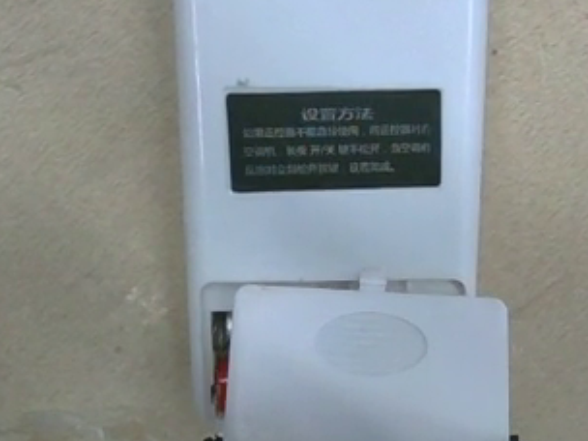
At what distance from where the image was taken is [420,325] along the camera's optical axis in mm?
144

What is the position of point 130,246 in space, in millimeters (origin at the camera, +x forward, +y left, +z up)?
(170, 32, -6)

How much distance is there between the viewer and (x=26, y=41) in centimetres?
16.3

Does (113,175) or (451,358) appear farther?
(113,175)

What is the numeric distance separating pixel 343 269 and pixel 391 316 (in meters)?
0.013

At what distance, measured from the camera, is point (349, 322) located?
0.473 ft

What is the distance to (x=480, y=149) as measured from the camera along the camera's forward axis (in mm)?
149

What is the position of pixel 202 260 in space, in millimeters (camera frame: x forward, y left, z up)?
(153, 16, -7)

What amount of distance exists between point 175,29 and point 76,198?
4.0cm

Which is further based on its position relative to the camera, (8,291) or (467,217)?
(8,291)

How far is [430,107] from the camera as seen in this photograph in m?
0.147

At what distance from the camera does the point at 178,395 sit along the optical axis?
17.5 cm

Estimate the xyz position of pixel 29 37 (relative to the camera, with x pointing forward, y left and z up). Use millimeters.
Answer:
(163, 48, 33)

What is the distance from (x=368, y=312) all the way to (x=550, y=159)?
2.04 inches

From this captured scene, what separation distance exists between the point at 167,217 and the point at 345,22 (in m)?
0.052

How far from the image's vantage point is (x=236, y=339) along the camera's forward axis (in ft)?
0.473

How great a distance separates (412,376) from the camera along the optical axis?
0.140m

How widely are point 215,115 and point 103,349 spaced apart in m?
0.057

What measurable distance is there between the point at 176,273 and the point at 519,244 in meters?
0.069

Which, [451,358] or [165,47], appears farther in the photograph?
[165,47]

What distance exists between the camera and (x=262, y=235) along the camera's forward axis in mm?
151
